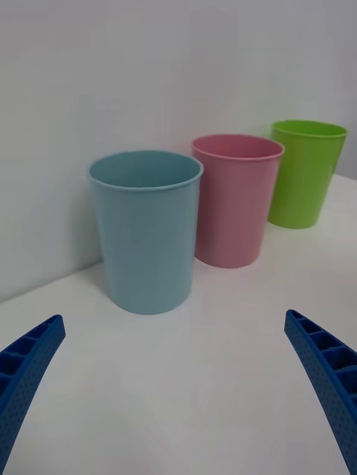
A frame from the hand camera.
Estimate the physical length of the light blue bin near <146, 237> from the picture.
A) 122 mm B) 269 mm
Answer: B)
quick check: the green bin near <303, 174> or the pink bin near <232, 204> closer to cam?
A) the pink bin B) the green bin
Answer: A)
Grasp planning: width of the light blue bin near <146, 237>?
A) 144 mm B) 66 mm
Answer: A)
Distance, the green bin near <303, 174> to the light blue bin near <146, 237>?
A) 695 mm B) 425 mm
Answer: B)
